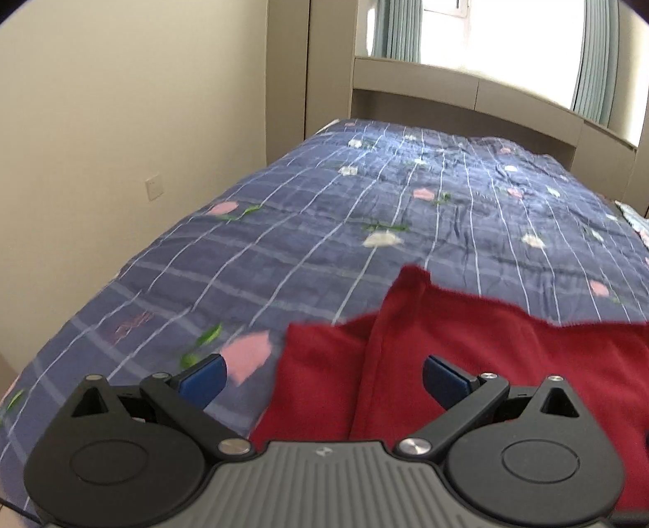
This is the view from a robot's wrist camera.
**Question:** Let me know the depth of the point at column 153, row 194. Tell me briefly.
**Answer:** The estimated depth of the point at column 153, row 194 from the camera is 1139 mm.

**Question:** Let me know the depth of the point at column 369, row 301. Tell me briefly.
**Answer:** The estimated depth of the point at column 369, row 301 from the camera is 305 mm.

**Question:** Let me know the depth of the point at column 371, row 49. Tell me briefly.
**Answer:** The estimated depth of the point at column 371, row 49 from the camera is 1732 mm.

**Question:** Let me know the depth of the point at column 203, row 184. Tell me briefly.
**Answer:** The estimated depth of the point at column 203, row 184 from the camera is 1434 mm.

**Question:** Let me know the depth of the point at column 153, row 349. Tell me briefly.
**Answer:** The estimated depth of the point at column 153, row 349 from the camera is 236 mm.

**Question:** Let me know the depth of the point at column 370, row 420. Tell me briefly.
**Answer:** The estimated depth of the point at column 370, row 420 from the camera is 181 mm.

